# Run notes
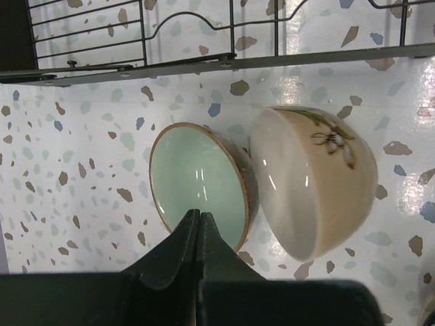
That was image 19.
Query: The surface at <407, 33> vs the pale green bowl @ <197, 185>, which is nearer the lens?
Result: the surface at <407, 33>
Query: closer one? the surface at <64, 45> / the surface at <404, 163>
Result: the surface at <404, 163>
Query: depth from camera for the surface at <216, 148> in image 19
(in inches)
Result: 10.8 inches
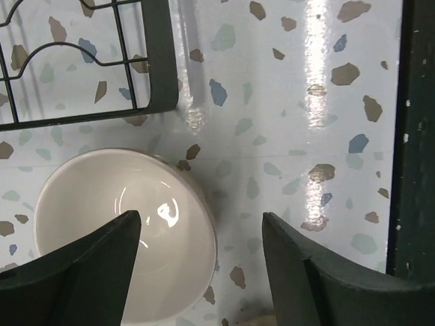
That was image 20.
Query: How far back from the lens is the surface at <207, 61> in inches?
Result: 8.2 inches
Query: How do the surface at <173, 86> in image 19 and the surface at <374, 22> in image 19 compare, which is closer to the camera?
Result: the surface at <374, 22> in image 19
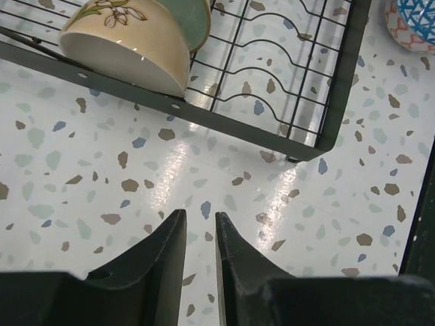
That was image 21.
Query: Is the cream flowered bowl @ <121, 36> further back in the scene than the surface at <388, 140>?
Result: no
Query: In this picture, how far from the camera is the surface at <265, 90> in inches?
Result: 14.0 inches
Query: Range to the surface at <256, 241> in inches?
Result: 12.7 inches
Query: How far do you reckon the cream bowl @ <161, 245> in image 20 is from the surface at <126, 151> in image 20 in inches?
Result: 3.7 inches
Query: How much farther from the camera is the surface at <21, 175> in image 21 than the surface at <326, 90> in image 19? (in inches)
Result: 2.4 inches
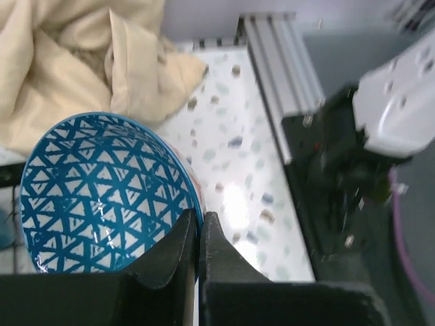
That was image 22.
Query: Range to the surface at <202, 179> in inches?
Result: 14.9 inches
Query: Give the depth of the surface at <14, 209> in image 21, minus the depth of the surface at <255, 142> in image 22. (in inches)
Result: -3.9 inches
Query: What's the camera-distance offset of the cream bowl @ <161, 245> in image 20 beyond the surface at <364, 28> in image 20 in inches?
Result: 1.2 inches
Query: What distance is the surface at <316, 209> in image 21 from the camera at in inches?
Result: 13.2 inches
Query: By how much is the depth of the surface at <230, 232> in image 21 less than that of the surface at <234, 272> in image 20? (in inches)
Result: 5.0 inches
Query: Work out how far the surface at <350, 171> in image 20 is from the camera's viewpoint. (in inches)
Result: 8.4 inches
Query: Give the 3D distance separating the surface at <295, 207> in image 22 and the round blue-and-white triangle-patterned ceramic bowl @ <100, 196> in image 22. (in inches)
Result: 10.5 inches
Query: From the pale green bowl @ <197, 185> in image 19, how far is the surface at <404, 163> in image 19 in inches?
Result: 7.3 inches
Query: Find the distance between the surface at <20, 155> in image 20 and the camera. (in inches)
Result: 9.4 inches
